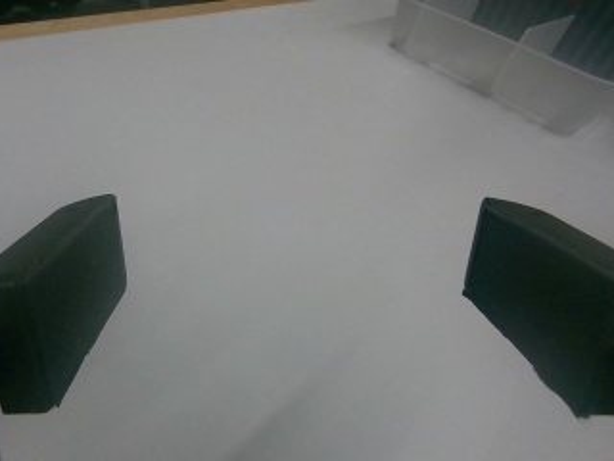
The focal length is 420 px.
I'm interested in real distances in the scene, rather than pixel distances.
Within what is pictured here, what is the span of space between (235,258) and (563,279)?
15.4 cm

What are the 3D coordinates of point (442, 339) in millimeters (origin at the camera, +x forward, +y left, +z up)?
(204, -64, -52)

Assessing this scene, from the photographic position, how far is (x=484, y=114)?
1.300 feet

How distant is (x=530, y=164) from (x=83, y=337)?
0.358 meters

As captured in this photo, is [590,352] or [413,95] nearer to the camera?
[590,352]

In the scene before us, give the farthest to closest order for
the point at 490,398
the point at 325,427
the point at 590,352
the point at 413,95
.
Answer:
the point at 413,95, the point at 490,398, the point at 325,427, the point at 590,352

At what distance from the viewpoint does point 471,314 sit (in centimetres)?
22.0

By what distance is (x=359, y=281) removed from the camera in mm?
217

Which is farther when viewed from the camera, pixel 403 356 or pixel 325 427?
pixel 403 356

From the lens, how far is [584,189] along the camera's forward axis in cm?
33.9

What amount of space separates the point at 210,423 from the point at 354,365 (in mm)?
65

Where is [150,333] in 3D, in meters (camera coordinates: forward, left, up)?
(0.167, 0.065, -0.043)

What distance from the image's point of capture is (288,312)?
0.632ft

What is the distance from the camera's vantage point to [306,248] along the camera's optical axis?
22.3 centimetres

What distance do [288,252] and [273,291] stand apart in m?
0.027

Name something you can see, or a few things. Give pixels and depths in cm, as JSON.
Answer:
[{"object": "bin", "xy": [536, 66], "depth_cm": 38.1}]

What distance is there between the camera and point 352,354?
186mm

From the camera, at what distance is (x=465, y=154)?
1.103ft
